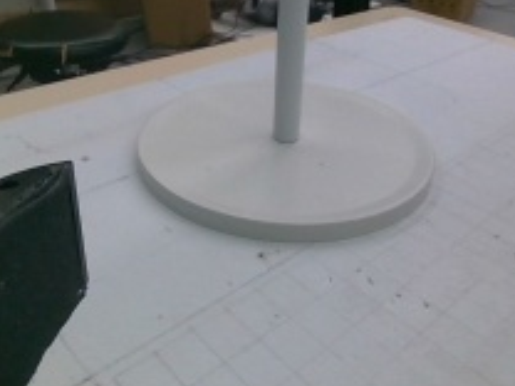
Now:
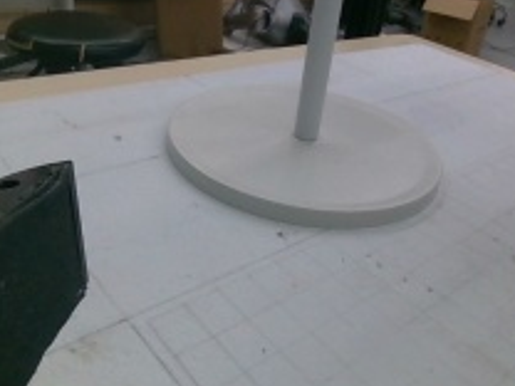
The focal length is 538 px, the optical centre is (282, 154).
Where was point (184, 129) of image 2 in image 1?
[154, 144]
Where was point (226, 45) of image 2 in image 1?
[215, 29]
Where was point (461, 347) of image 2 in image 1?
[463, 372]
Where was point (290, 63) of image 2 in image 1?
[271, 52]
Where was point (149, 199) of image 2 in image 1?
[118, 228]
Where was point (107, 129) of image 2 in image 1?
[73, 150]
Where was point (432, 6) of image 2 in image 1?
out of view
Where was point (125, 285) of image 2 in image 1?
[89, 336]
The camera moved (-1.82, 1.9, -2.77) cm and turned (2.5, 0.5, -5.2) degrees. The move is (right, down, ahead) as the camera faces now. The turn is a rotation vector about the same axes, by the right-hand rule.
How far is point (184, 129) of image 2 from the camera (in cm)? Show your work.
Match in image 1: (154, 144)
Lens distortion: small
Without the rotation = (154, 144) rotated by (-2.5, -0.5, 5.2) degrees = (149, 156)
Disparity in x = 149 - 184 = -35 px
Pixels from centre = 149 - 282 = -133 px
Depth = (focal length * move right - pixels from centre * move ahead) / disparity = (538 * (-1.82) - (-133) * (-2.77)) / (-35) = (-979.16 - 368.41) / (-35) = -1347.57 / (-35) = 38.5 cm
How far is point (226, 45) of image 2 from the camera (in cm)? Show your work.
Match in image 1: (215, 29)
Lens distortion: small
Without the rotation = (215, 29) rotated by (-2.5, -0.5, 5.2) degrees = (221, 48)
Disparity in x = 221 - 226 = -5 px, too small to triangulate
Estimated depth ~ 265.5 cm
